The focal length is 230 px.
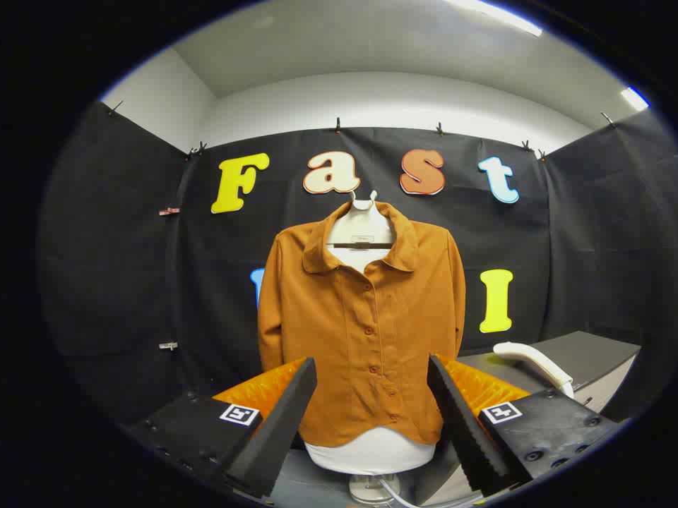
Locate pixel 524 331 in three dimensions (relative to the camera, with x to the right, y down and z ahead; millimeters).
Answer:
(874, 425, 782)

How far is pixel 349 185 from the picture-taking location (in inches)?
37.41

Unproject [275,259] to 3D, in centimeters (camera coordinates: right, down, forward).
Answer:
(-14.0, 1.2, 49.1)

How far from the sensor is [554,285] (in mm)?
767

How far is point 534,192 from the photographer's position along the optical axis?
2.807 ft

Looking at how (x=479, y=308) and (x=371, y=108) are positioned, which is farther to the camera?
(x=371, y=108)

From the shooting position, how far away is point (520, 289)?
81.6 cm

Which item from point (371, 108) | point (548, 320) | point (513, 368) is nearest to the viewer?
point (513, 368)

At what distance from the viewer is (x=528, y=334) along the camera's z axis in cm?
77.5

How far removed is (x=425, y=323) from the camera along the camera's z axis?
412 mm

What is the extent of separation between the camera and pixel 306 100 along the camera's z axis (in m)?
1.09

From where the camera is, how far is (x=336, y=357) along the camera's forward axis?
420mm

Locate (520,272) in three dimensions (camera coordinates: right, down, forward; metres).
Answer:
(0.832, 0.092, 0.828)

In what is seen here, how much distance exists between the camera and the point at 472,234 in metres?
0.88

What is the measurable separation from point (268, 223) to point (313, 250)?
570 millimetres

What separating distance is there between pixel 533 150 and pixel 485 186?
59.1cm

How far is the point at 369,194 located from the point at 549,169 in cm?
109.3

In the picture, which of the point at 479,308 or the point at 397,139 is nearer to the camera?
the point at 479,308

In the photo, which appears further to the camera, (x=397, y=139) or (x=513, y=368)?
(x=397, y=139)

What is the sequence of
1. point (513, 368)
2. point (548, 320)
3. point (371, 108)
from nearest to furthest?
point (513, 368)
point (548, 320)
point (371, 108)

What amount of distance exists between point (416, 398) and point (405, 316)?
0.686 feet

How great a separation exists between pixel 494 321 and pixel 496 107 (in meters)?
1.56

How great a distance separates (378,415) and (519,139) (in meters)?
1.67
